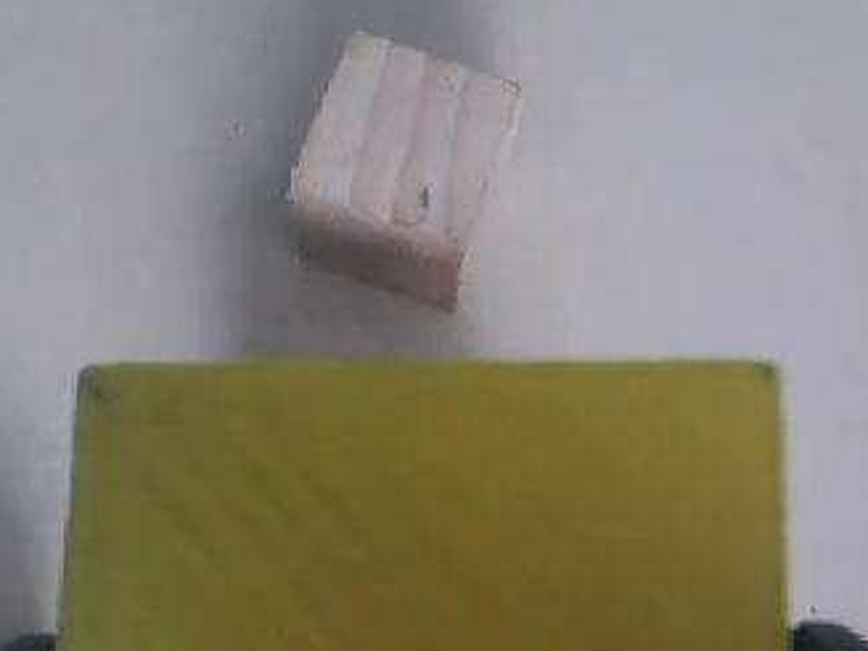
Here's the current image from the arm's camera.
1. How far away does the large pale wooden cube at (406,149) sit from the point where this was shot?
Approximately 34.4 centimetres
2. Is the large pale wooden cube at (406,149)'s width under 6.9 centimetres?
Yes
